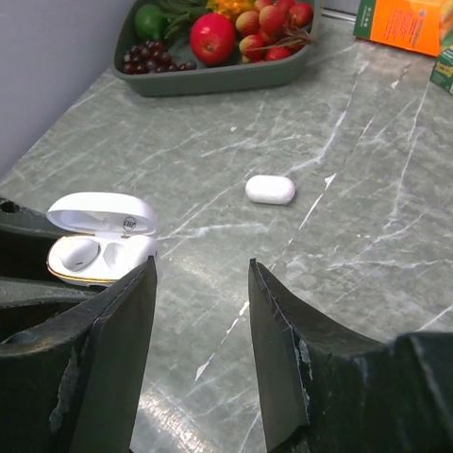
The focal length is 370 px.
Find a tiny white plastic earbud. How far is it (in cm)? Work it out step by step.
Position in the image: (77, 252)
Edges: (58, 254), (98, 254)
Apparent span = 98 - 58 = 40 px
Real span ≈ 1.8 cm
Distance = focal length × real span / apparent span = 370 × 1.8 / 40 = 16.6 cm
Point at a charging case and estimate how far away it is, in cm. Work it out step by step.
Position in the image: (105, 217)
Edges: (101, 192), (101, 285)
Apparent span = 285 - 192 = 93 px
Real span ≈ 4.3 cm
Distance = focal length × real span / apparent span = 370 × 4.3 / 93 = 17.1 cm
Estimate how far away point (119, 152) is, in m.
0.629
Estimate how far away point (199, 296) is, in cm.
48.0
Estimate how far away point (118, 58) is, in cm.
65.7
